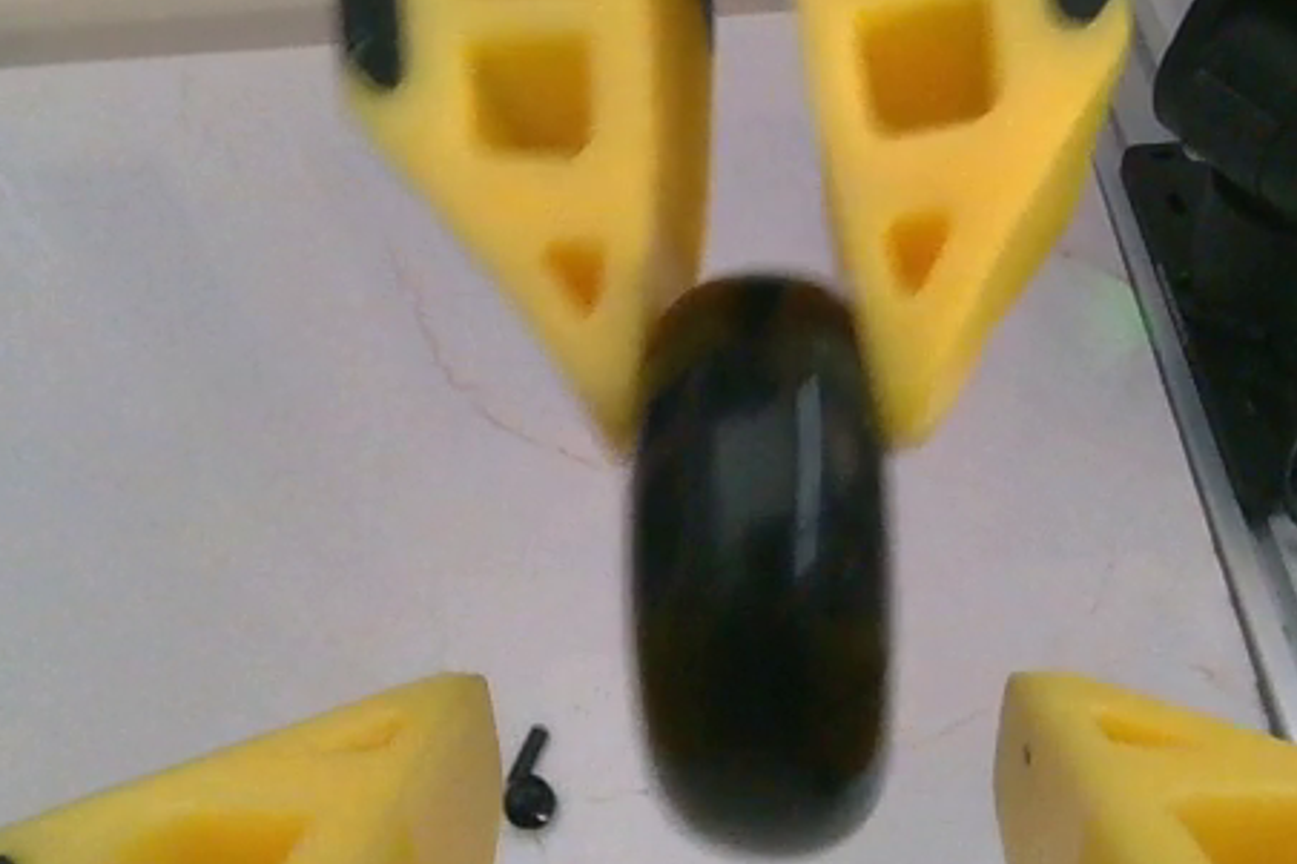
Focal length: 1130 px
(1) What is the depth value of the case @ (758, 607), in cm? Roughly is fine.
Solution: 8 cm
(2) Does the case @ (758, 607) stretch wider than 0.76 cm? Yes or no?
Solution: yes
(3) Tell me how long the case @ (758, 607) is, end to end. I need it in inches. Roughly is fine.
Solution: 2 in
